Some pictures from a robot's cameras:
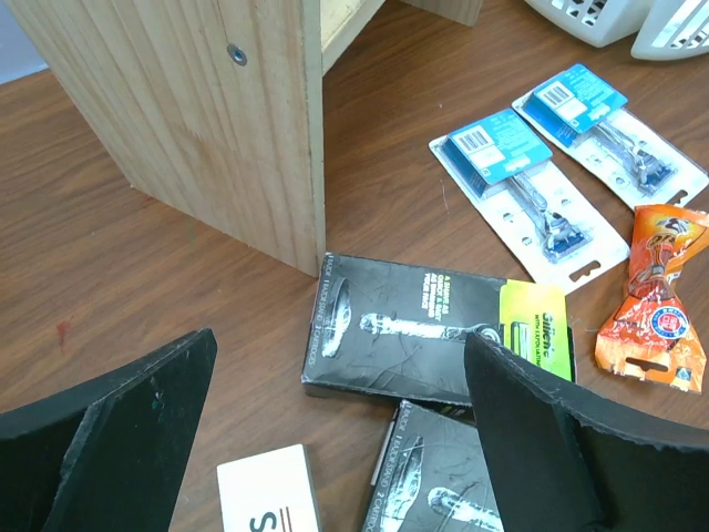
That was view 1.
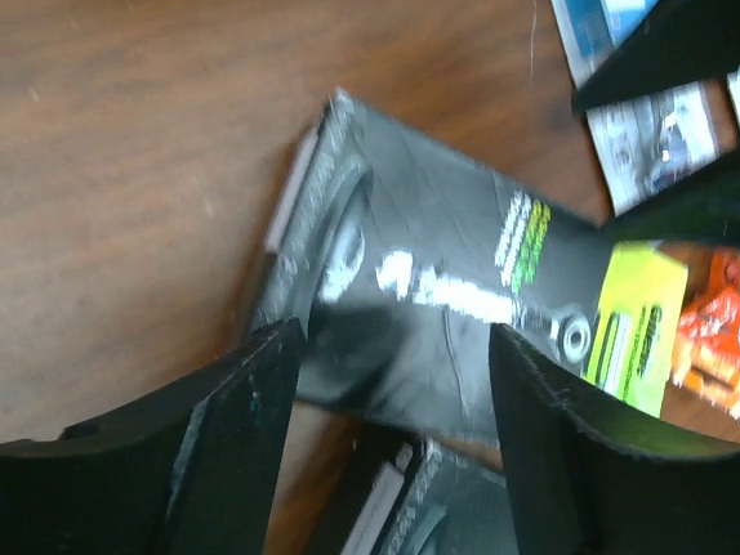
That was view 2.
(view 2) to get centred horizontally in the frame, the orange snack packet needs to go left.
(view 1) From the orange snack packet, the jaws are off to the left as seen in the photo.
